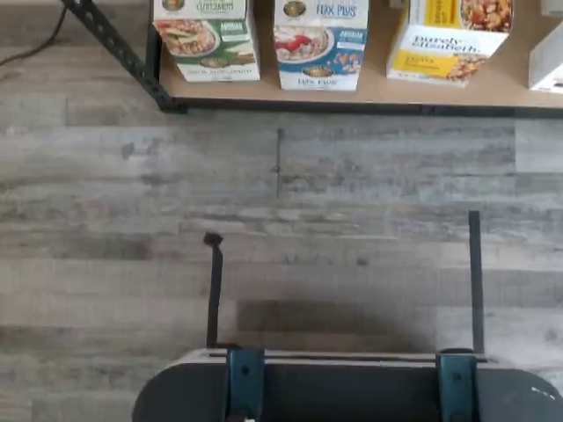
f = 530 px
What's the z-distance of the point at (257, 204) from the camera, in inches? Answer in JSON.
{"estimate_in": 37.8}
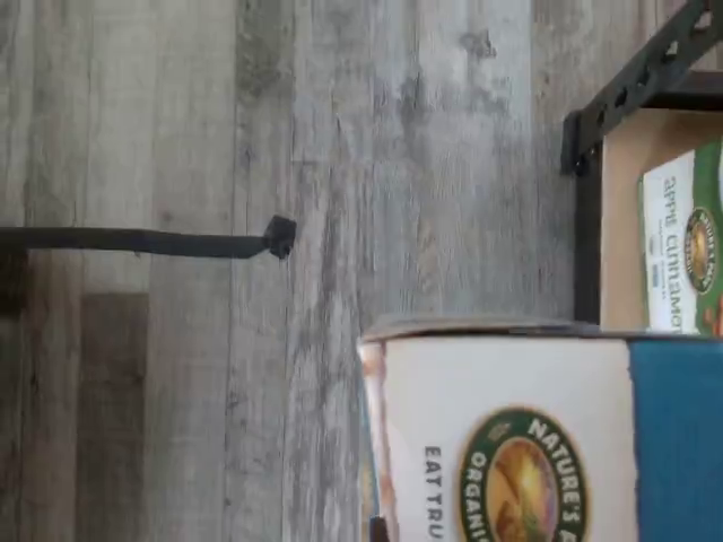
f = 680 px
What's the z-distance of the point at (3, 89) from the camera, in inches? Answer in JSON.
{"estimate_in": 22.6}
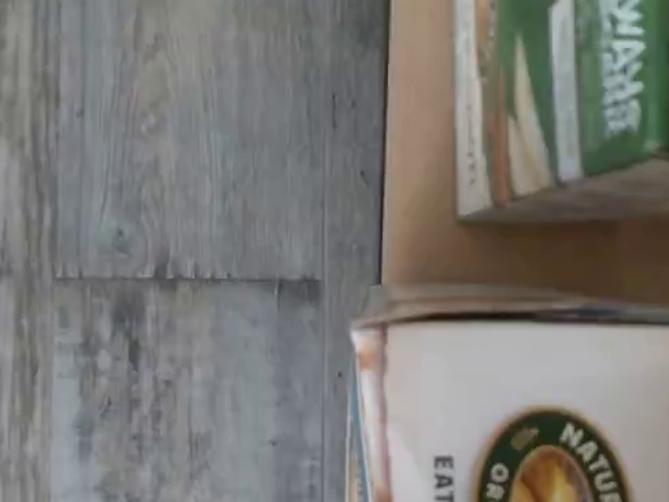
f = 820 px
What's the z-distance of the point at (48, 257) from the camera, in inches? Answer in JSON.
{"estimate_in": 16.3}
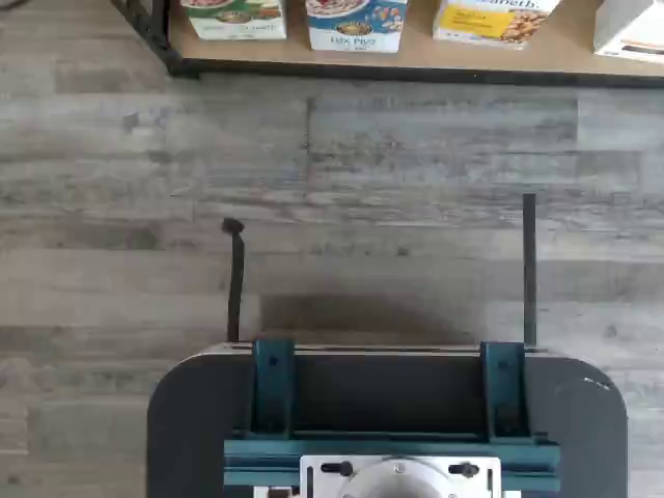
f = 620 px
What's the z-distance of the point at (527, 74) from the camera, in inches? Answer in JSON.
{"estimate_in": 36.3}
